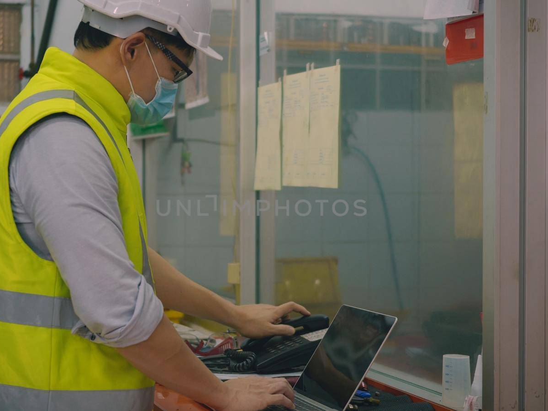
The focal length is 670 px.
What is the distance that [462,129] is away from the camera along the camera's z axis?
1338mm

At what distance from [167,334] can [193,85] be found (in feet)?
5.42

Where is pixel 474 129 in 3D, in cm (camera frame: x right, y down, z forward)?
(38, -14, 130)

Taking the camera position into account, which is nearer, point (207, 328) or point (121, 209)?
point (121, 209)

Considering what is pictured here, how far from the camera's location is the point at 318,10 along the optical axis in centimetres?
181

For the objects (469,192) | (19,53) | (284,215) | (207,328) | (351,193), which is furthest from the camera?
(19,53)

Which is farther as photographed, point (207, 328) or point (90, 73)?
point (207, 328)

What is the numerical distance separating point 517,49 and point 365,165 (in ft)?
1.85

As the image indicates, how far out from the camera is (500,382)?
1.13m

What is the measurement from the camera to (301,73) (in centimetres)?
185

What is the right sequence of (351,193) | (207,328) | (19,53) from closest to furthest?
(351,193) < (207,328) < (19,53)

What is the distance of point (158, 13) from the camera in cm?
112

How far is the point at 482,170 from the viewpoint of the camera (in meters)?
1.23

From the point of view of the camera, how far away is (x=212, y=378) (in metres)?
1.09

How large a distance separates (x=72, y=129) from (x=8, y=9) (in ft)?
13.2

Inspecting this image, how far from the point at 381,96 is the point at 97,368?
0.92 m

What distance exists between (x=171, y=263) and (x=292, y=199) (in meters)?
1.11

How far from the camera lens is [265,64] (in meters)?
2.04

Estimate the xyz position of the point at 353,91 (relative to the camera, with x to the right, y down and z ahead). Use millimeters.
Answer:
(195, -280, 1654)

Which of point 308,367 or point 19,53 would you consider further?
point 19,53

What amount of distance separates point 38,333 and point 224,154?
1352 mm

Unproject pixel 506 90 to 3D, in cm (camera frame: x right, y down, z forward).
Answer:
(38, -19, 112)

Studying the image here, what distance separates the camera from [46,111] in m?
0.97
